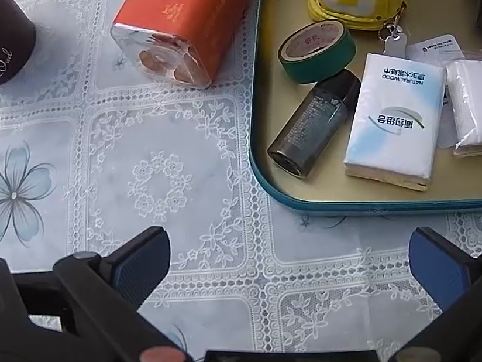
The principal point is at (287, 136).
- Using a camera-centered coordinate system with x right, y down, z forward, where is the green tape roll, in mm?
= 14, -46, 262
